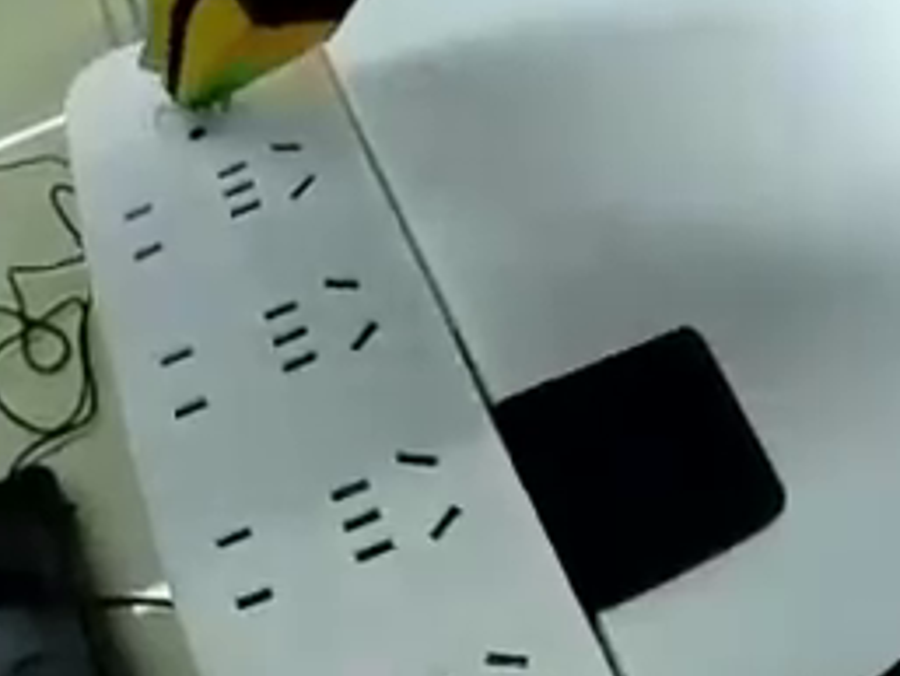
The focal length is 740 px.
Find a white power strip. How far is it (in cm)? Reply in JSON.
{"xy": [355, 551], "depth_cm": 13.6}
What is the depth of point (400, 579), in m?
0.134
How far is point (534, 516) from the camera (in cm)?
13.9
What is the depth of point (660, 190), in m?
0.189
